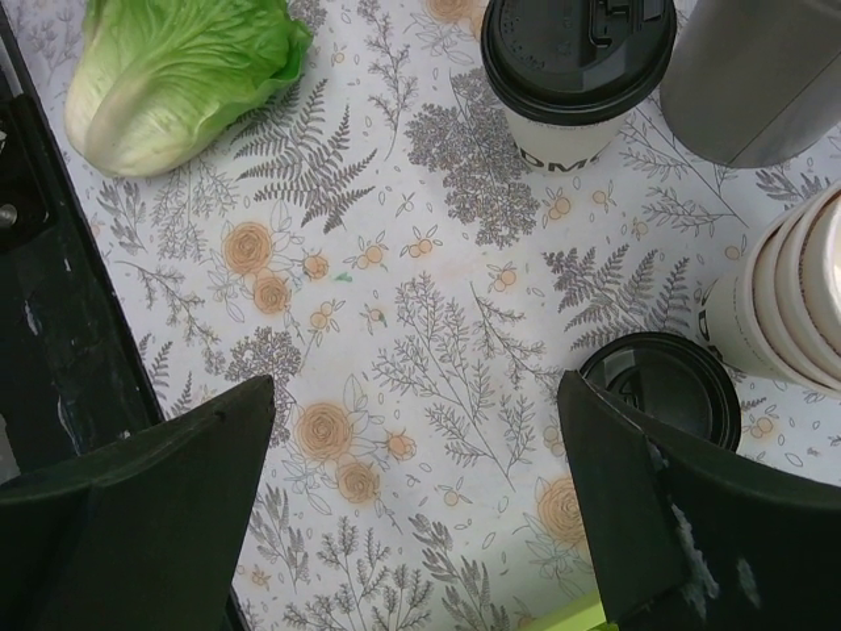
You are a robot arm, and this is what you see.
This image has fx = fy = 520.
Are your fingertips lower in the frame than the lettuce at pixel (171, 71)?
yes
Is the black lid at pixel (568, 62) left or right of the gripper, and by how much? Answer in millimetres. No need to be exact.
68 to the right
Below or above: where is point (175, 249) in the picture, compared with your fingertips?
above
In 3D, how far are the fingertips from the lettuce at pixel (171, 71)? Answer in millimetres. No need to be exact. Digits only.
293
